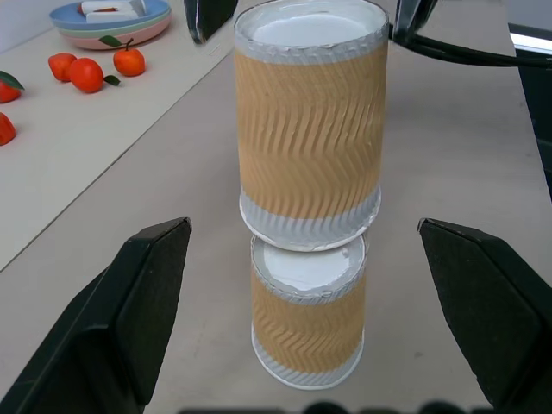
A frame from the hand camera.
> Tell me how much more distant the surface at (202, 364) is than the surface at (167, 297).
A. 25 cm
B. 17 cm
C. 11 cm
C. 11 cm
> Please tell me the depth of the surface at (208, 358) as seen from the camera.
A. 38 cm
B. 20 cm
B. 20 cm
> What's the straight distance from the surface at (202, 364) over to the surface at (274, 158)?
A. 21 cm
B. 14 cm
B. 14 cm
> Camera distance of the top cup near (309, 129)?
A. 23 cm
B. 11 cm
B. 11 cm
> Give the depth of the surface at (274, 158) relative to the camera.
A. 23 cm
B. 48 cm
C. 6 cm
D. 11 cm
D. 11 cm
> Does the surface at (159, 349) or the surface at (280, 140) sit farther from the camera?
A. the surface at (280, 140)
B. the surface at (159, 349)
A. the surface at (280, 140)
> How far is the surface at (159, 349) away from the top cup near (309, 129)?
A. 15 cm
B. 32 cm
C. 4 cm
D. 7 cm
D. 7 cm
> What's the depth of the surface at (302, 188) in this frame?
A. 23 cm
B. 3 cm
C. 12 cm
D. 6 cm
C. 12 cm
